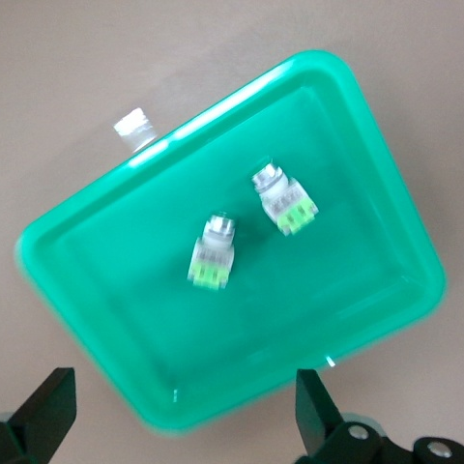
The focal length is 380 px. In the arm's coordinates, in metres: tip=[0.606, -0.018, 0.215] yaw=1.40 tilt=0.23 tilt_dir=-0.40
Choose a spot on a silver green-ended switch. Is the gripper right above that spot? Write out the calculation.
Silver green-ended switch: pixel (213, 253)
Going straight down, the gripper lands at: (209, 242)
Error right in the image ≈ 0.004 m
Error up in the image ≈ -0.010 m
Image right, in the arm's axes = (cos(yaw), sin(yaw)) = (cos(1.40), sin(1.40)) = (0.170, 0.985)
Image up, in the arm's axes = (-sin(yaw), cos(yaw)) = (-0.985, 0.170)
Move = error right * image right + error up * image up = 0.004 * (0.170, 0.985) + (-0.010) * (-0.985, 0.170) = (0.011, 0.002) m
Goal = tip + move = (0.606, -0.018) + (0.011, 0.002) = (0.617, -0.016) m
Length of the move = sqrt(0.011^2 + 0.002^2) = 0.011 m
Lined up (within 0.02 m)? 0.011 < 0.02, so yes
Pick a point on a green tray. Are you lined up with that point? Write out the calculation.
Green tray: pixel (189, 352)
Going straight down, the gripper lands at: (209, 242)
Error right in the image ≈ -0.024 m
Error up in the image ≈ -0.129 m
Image right, in the arm's axes = (cos(yaw), sin(yaw)) = (cos(1.40), sin(1.40)) = (0.170, 0.985)
Image up, in the arm's axes = (-sin(yaw), cos(yaw)) = (-0.985, 0.170)
Move = error right * image right + error up * image up = -0.024 * (0.170, 0.985) + (-0.129) * (-0.985, 0.170) = (0.123, -0.046) m
Goal = tip + move = (0.606, -0.018) + (0.123, -0.046) = (0.729, -0.064) m
Length of the move = sqrt(0.123^2 + (-0.046)^2) = 0.131 m
Lined up (within 0.02 m)? 0.131 >= 0.02, so no
